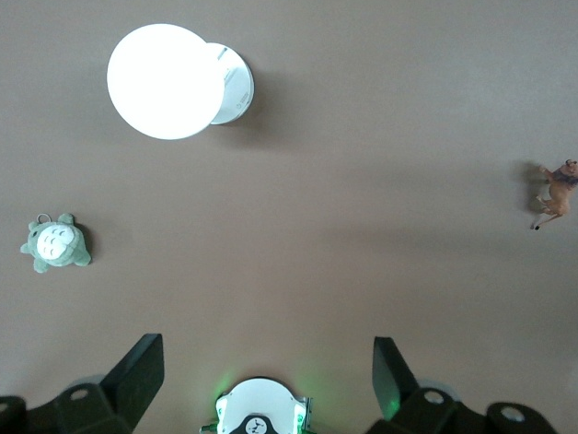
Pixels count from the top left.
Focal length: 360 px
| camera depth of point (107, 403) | 4.0 inches |
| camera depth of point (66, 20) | 22.0 inches |
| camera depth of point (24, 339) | 28.4 inches |
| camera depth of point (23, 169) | 24.6 inches |
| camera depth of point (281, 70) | 22.4 inches |
